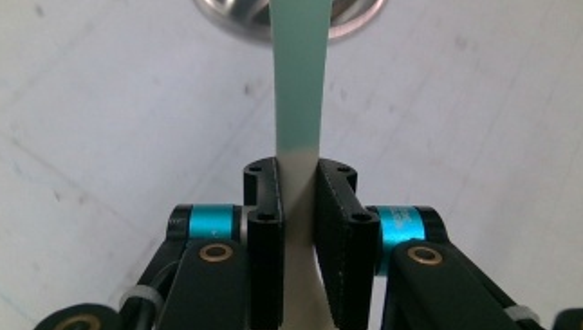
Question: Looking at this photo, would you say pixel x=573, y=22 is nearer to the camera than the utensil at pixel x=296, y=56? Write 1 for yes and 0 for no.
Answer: 0

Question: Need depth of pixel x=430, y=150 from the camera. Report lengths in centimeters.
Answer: Its depth is about 23.8 cm.

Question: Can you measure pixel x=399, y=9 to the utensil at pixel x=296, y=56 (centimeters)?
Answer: I'd say 22.2 cm.

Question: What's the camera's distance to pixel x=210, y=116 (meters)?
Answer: Estimated at 0.233 m.

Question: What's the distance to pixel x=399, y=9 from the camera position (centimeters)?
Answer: It's about 27.9 cm away.

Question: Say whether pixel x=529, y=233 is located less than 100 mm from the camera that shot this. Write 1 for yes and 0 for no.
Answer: 0

